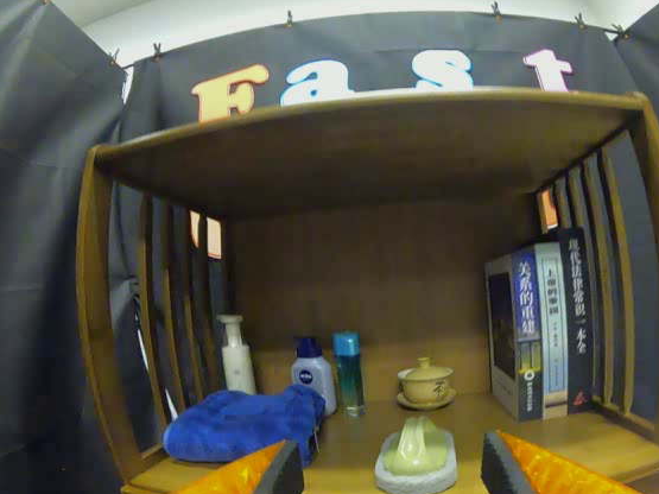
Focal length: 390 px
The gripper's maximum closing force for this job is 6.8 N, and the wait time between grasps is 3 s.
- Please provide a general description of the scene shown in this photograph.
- The photograph shows an open wooden shelf unit holding several household items, including bottles, folded fabric, ceramic ware and a row of upright books. Dark fabric hangs around the unit, and large cut-out letters are visible above it. Two gripper fingers with orange parts extend into the view from the bottom edge.
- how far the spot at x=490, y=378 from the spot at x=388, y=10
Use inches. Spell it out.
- sixty-two inches
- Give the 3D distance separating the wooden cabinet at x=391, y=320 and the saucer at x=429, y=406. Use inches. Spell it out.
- seven inches
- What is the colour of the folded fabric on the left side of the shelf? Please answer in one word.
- Blue
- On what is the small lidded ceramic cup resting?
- The small lidded ceramic cup is resting on a saucer.
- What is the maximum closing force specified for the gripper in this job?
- The maximum closing force specified for the gripper is 6.8 N.
